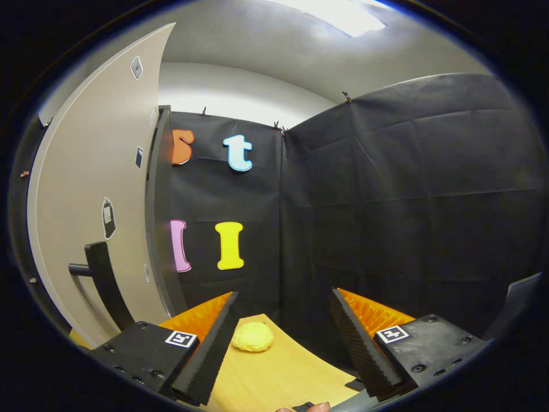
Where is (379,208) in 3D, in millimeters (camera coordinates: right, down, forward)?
(373, 6, 576)

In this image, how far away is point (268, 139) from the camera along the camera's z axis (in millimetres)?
1078

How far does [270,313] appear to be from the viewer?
956 millimetres

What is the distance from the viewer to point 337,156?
736mm

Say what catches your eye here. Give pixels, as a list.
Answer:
- open grey cabinet door (98, 189)

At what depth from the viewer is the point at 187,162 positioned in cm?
81.0

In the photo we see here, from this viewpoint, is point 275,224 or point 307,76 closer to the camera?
point 275,224

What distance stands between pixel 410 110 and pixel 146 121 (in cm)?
78.0

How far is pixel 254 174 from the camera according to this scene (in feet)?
3.29

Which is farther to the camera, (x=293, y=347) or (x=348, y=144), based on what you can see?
(x=348, y=144)

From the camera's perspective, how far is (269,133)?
3.565 ft

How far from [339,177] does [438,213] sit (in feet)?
1.44

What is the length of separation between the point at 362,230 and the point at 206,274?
75.7 cm

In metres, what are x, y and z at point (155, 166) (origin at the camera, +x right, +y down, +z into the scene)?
(-0.258, -0.099, 0.329)

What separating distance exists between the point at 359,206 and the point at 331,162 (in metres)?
0.26

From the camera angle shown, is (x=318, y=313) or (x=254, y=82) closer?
(x=318, y=313)

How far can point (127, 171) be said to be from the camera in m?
0.21

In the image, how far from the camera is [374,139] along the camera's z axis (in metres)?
0.58
